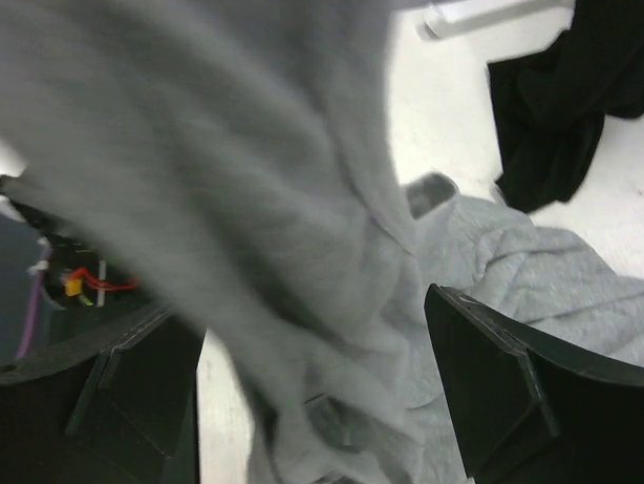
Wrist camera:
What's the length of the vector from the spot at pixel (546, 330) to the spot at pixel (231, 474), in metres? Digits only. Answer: 0.27
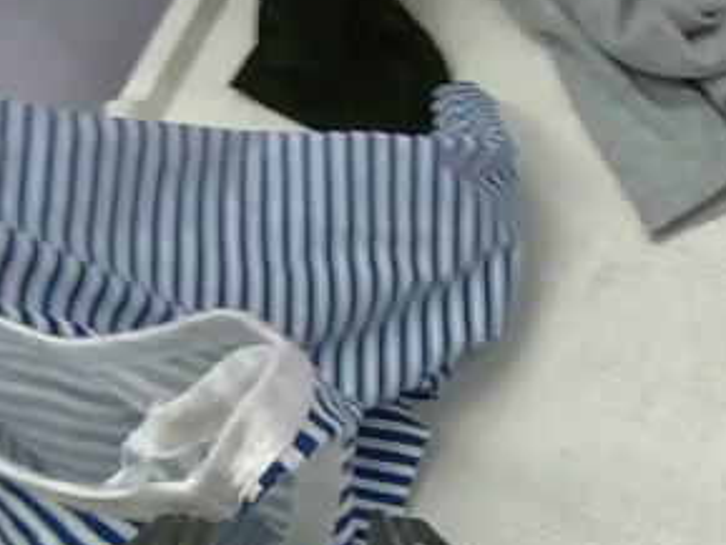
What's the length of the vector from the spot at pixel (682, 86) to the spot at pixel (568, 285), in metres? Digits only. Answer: 0.11
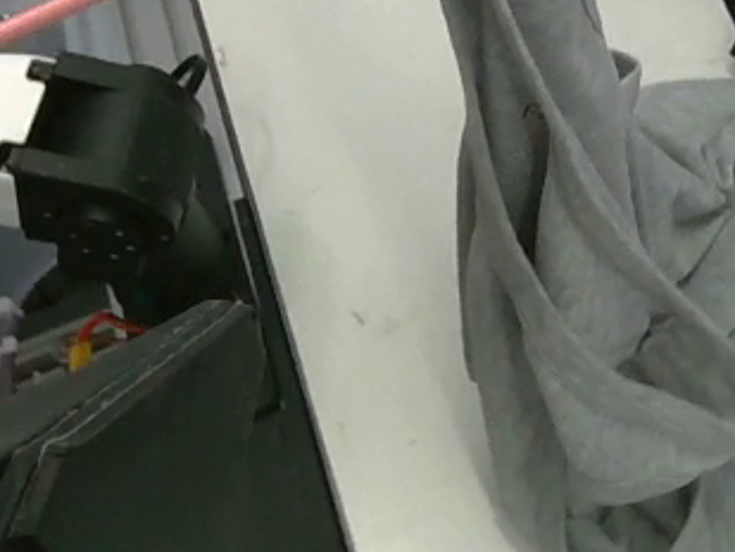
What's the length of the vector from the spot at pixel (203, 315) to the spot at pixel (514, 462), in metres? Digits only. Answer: 0.28
